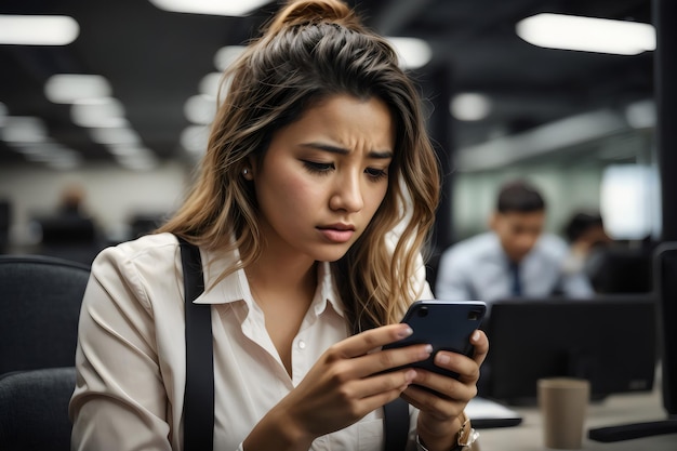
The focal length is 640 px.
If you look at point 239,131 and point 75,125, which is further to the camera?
point 75,125

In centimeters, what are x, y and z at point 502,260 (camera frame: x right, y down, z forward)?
(96, 20, 375)

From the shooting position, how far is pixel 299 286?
1.40 meters

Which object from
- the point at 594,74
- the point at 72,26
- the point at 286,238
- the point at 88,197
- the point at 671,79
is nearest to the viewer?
the point at 286,238

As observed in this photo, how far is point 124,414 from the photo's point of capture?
1.10m

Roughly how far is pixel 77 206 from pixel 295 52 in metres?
9.54

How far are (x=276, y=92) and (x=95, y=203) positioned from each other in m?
17.9

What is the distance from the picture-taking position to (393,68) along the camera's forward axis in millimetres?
1257

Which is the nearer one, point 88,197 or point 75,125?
point 75,125

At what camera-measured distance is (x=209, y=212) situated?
1291 mm

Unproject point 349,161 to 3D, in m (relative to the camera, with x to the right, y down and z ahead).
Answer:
(0.02, -0.12, 1.17)

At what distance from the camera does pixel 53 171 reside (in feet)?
60.0

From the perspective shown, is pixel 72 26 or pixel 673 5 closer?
pixel 673 5

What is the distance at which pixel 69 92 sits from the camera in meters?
9.01

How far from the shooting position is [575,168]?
11914 mm

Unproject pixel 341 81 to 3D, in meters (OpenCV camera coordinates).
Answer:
(0.01, -0.27, 1.19)

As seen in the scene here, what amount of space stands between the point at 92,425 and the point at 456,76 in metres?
7.56

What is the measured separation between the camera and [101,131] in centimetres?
1254

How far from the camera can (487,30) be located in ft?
19.8

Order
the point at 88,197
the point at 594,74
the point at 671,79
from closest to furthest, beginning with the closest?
the point at 671,79
the point at 594,74
the point at 88,197

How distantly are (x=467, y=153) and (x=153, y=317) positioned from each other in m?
13.6

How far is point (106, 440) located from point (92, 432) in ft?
0.10

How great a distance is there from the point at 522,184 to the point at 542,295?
66cm
